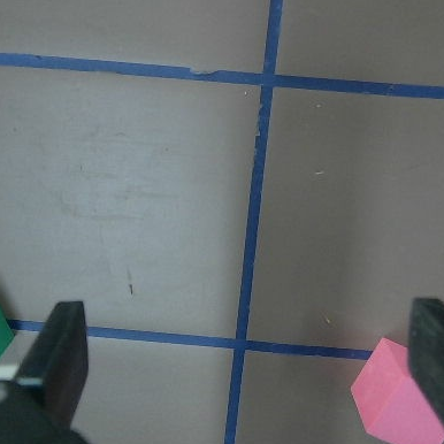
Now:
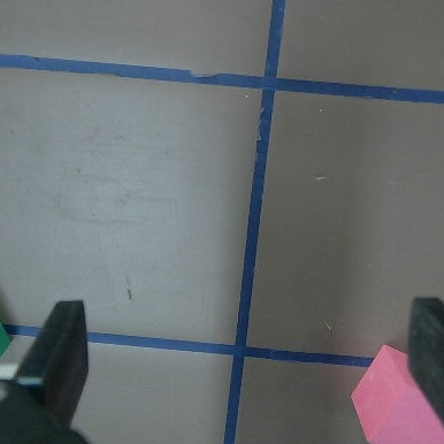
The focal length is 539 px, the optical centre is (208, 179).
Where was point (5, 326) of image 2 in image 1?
[8, 321]
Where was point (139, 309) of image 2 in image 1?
[141, 304]
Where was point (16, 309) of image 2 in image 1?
[19, 305]
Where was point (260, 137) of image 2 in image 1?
[259, 133]
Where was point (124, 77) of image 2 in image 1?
[125, 75]
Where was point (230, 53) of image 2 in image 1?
[229, 50]
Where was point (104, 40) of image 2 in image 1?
[104, 39]
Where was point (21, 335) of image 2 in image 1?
[24, 330]
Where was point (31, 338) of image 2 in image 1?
[33, 335]
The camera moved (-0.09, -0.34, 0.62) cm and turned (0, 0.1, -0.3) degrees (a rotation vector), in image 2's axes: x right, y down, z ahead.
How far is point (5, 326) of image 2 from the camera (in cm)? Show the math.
Same point in image 1: (8, 321)
Lens distortion: small
Corrected for the turn = (8, 321) rotated by (0, -0.1, 0.3) degrees = (6, 320)
Disparity in y = 320 - 326 = -6 px, too small to triangulate
Depth ≈ 47.6 cm
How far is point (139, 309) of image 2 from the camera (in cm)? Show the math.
Same point in image 1: (141, 304)
Lens distortion: small
Corrected for the turn = (141, 304) rotated by (0, -0.1, 0.3) degrees = (139, 304)
Disparity in y = 304 - 309 = -5 px, too small to triangulate
Depth ≈ 46.9 cm
